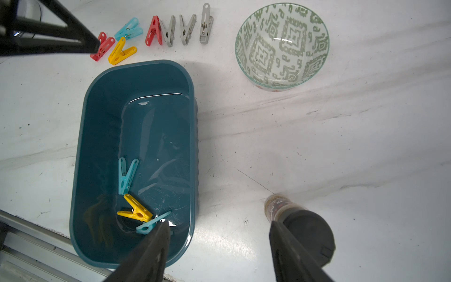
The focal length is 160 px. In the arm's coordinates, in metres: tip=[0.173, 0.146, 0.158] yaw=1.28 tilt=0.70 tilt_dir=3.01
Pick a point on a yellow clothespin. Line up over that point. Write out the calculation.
Yellow clothespin: at (140, 213)
Spot straight below the gripper: (234, 200)
Gap right in the picture: about -0.146 m
Gap up in the picture: about -0.021 m
Picture right, in the arm's axes = (cos(yaw), sin(yaw)) = (cos(1.28), sin(1.28)) = (0.287, 0.958)
Picture up, in the arm's axes = (-sin(yaw), cos(yaw)) = (-0.958, 0.287)
Move = gap right * picture right + gap up * picture up = -0.146 * (0.287, 0.958) + (-0.021) * (-0.958, 0.287) = (-0.022, -0.146) m
New position = tip + move = (0.173, 0.146) + (-0.022, -0.146) = (0.151, 0.000) m
Distance to move = sqrt((-0.022)^2 + (-0.146)^2) = 0.148 m
Lined up before moving (within 0.02 m)? 0.148 >= 0.02, so no
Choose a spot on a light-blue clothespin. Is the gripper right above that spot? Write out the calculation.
Light-blue clothespin: at (130, 30)
Spot straight below the gripper: (234, 200)
Gap right in the picture: about -0.202 m
Gap up in the picture: about 0.299 m
Picture right, in the arm's axes = (cos(yaw), sin(yaw)) = (cos(1.28), sin(1.28)) = (0.287, 0.958)
Picture up, in the arm's axes = (-sin(yaw), cos(yaw)) = (-0.958, 0.287)
Move = gap right * picture right + gap up * picture up = -0.202 * (0.287, 0.958) + 0.299 * (-0.958, 0.287) = (-0.344, -0.108) m
New position = tip + move = (0.173, 0.146) + (-0.344, -0.108) = (-0.171, 0.038) m
Distance to move = sqrt((-0.344)^2 + (-0.108)^2) = 0.361 m
Lined up (within 0.02 m)? 0.361 >= 0.02, so no
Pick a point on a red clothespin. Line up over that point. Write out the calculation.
Red clothespin: at (107, 43)
Spot straight below the gripper: (234, 200)
Gap right in the picture: about -0.253 m
Gap up in the picture: about 0.279 m
Picture right, in the arm's axes = (cos(yaw), sin(yaw)) = (cos(1.28), sin(1.28)) = (0.287, 0.958)
Picture up, in the arm's axes = (-sin(yaw), cos(yaw)) = (-0.958, 0.287)
Move = gap right * picture right + gap up * picture up = -0.253 * (0.287, 0.958) + 0.279 * (-0.958, 0.287) = (-0.340, -0.162) m
New position = tip + move = (0.173, 0.146) + (-0.340, -0.162) = (-0.167, -0.016) m
Distance to move = sqrt((-0.340)^2 + (-0.162)^2) = 0.377 m
Lined up before moving (within 0.02 m)? 0.377 >= 0.02, so no
